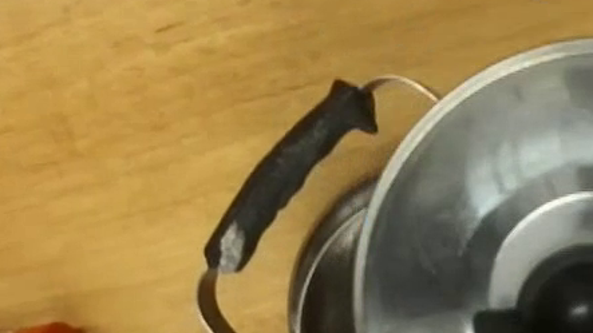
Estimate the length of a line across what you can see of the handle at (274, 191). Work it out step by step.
True span ≈ 7.9 cm
Edges: (206, 264), (371, 89)
Apparent span = √((371 − 206)² + (264 − 89)²) = 241 px
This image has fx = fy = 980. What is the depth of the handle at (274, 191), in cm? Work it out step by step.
Distance = focal length × true span ÷ apparent span = 980 × 7.9 ÷ 241 = 32.1 cm
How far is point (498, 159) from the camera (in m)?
0.179
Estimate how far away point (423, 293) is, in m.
0.186
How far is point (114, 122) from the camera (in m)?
0.379
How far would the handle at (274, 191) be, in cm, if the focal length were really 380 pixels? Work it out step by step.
Distance = focal length × true span ÷ apparent span = 380 × 7.9 ÷ 241 = 12.5 cm
